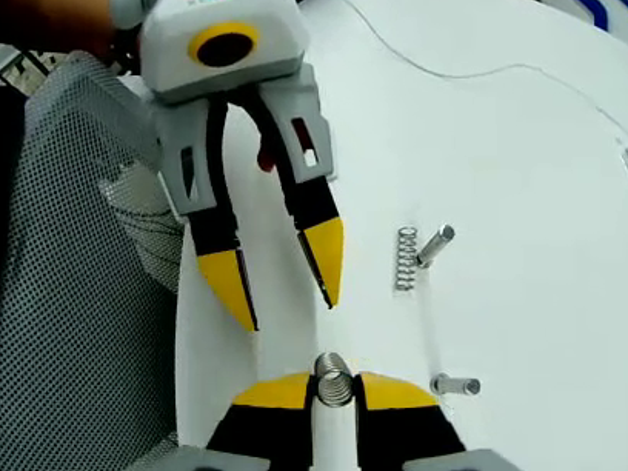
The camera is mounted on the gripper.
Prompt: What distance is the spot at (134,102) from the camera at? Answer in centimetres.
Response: Around 23.4 centimeters.

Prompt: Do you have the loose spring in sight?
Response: Yes

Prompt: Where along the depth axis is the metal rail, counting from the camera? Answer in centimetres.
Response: This image doesn't seem to have a metal rail in it.

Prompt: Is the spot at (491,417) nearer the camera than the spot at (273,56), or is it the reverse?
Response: The spot at (273,56), by the look of it.

